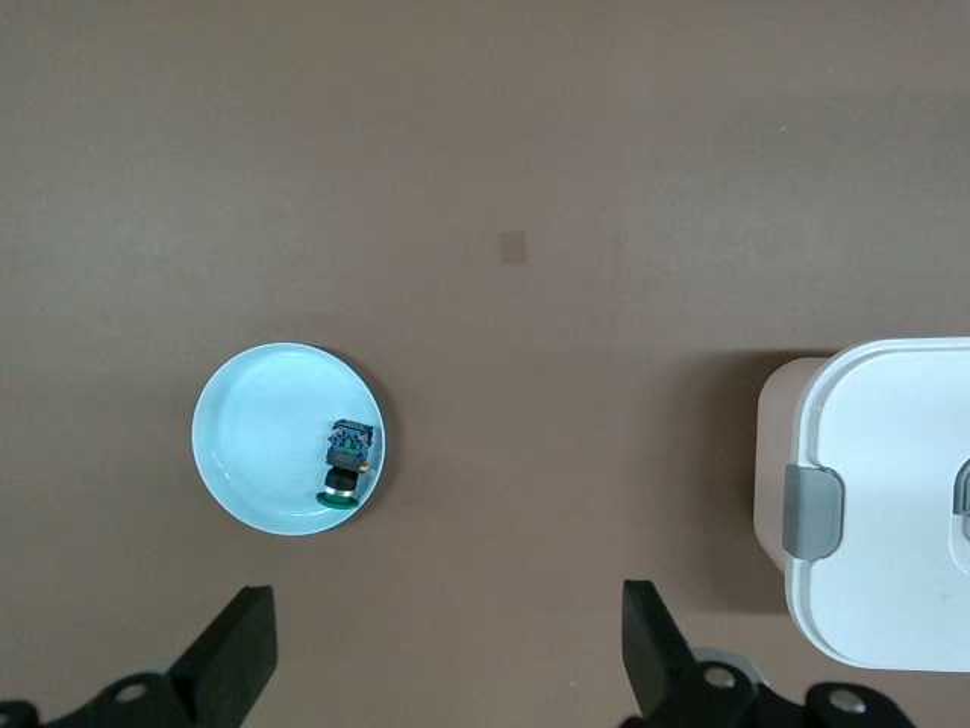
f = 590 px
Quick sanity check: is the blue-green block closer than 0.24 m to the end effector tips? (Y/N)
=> N
